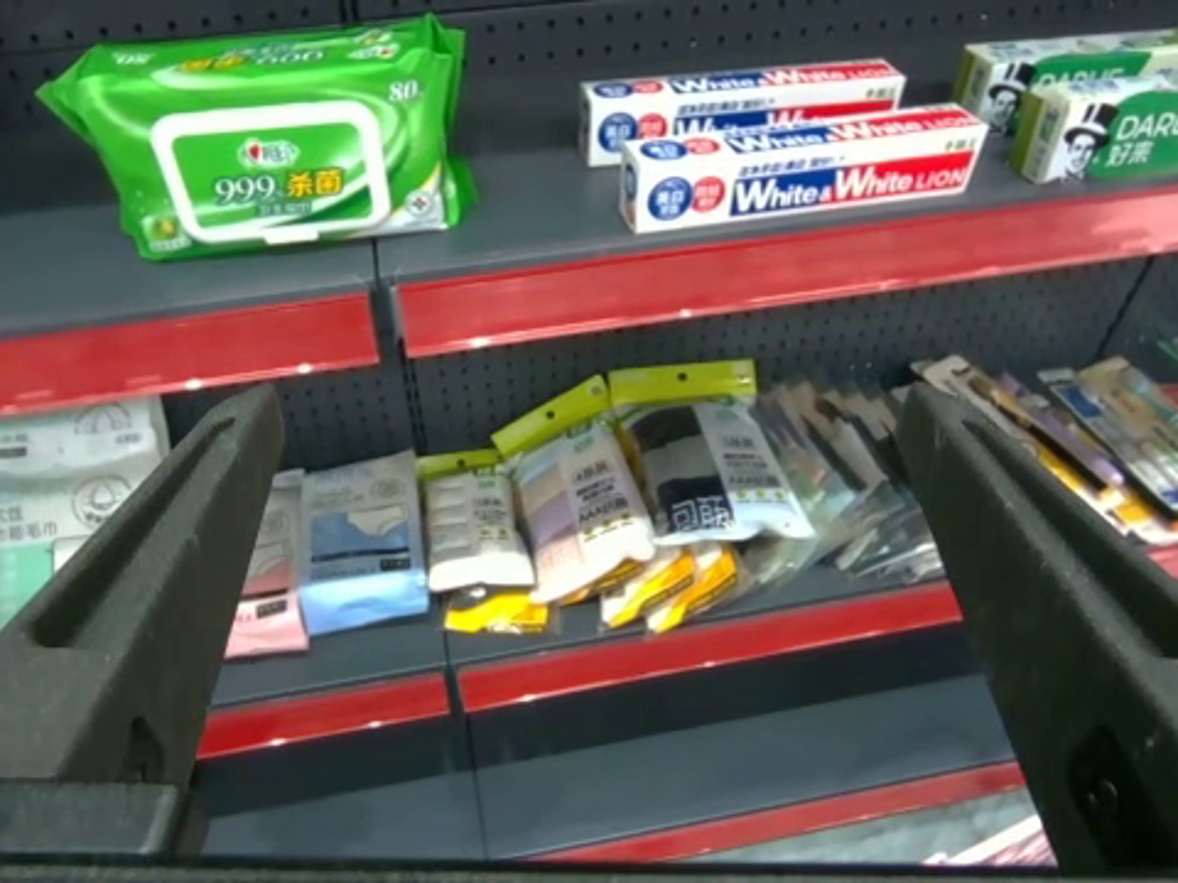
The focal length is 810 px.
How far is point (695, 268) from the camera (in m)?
0.45
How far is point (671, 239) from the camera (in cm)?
45.0
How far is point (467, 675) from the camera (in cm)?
72.0
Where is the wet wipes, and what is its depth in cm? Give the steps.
Location: (271, 136)
Edge pixels: (100, 156), (449, 124)
Span in pixels = sqrt((449 - 100)^2 + (156 - 124)^2) = 350 px
Real span ≈ 18.1 cm
Distance from the camera = focal length * real span / span in pixels = 810 * 18.1 / 350 = 41.9 cm
